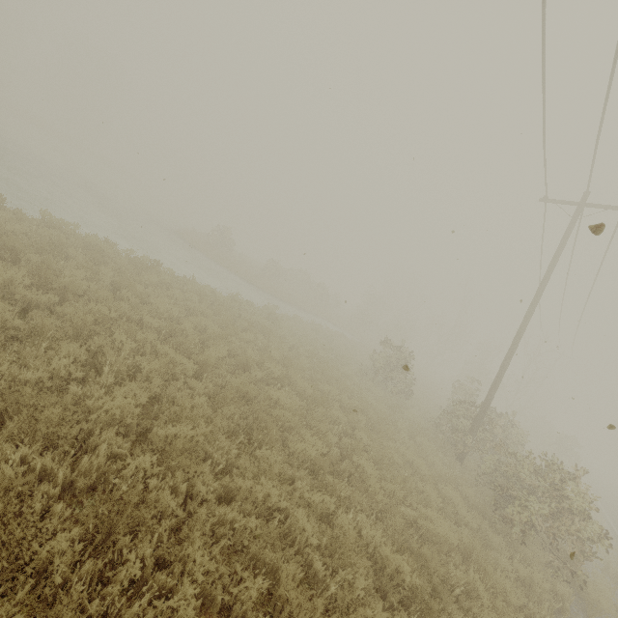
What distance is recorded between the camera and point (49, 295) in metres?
6.48

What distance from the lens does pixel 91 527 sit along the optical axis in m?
2.98

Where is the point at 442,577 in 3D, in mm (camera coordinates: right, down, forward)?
(2320, 4664, 5359)

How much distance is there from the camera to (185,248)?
79.0ft

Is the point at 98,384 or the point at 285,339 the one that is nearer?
the point at 98,384

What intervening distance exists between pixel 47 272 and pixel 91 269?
167 centimetres

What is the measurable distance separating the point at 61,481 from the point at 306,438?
4.74 metres

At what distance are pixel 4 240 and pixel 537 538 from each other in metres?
16.7

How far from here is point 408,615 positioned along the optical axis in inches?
179

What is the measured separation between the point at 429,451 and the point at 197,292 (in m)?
10.7

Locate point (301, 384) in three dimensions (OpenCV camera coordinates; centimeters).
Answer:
(-24, 249, 1016)

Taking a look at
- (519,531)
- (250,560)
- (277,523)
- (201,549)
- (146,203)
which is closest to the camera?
(201,549)

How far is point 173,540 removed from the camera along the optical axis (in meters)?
3.47

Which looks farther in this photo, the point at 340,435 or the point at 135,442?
the point at 340,435

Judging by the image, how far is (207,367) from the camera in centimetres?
795

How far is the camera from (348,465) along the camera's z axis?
23.8ft

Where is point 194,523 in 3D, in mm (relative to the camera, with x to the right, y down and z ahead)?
(-1496, 2808, 4039)

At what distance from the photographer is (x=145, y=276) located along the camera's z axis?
35.5 feet

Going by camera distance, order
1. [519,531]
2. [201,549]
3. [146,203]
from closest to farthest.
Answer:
[201,549] → [519,531] → [146,203]
